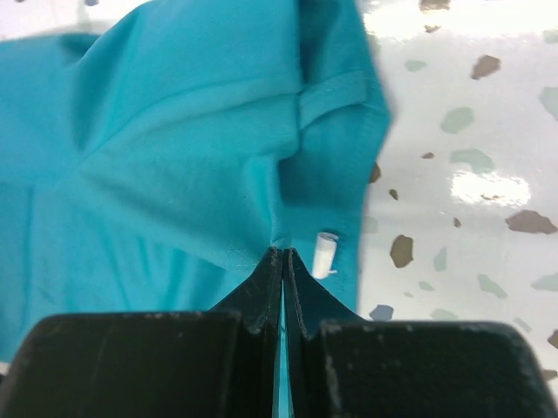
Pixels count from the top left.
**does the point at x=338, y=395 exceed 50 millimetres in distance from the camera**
no

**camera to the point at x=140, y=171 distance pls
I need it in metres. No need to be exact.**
0.19

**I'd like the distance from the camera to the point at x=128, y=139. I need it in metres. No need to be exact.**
0.18

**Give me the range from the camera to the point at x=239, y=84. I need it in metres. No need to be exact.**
0.16

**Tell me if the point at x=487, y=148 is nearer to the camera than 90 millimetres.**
no

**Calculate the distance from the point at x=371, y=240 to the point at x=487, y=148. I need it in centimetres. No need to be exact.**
7

